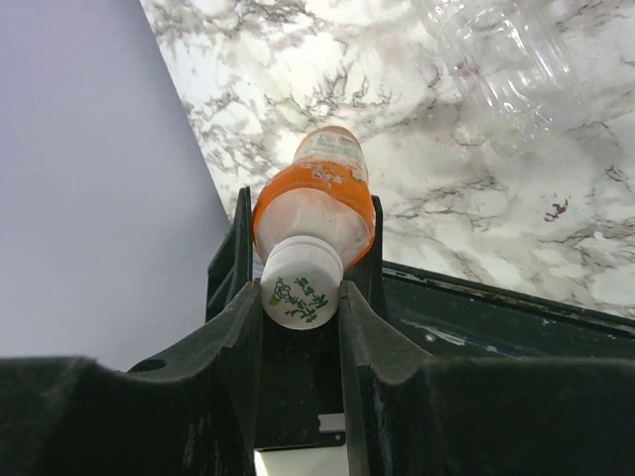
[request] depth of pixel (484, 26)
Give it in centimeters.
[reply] I'd estimate 28.1 cm.
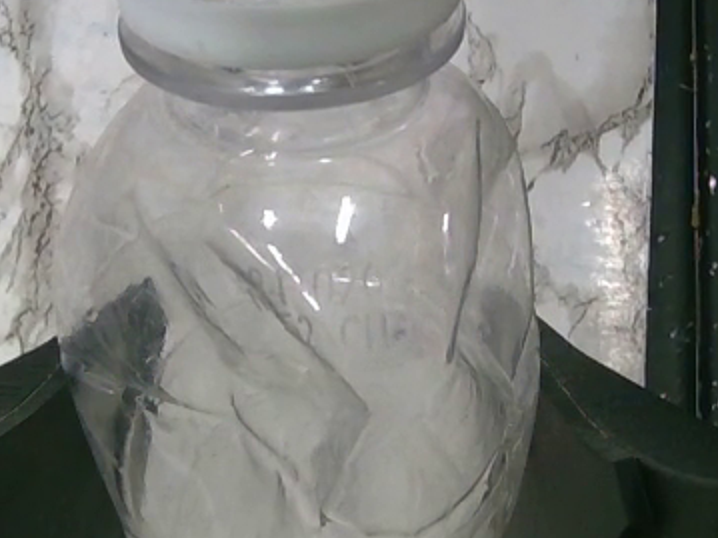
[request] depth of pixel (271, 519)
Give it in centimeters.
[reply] I'd estimate 8.3 cm.
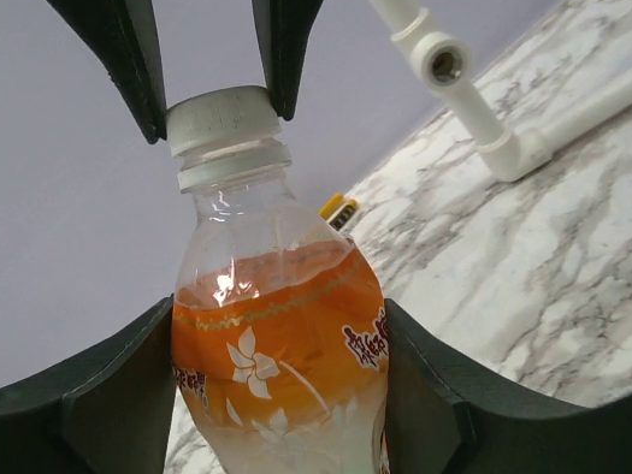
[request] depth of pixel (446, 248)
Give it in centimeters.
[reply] I'd estimate 44.6 cm.
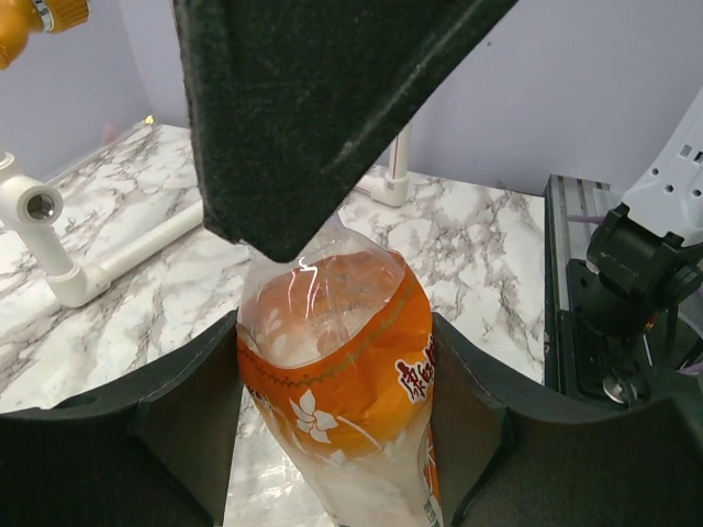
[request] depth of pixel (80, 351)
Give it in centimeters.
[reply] I'd estimate 42.5 cm.
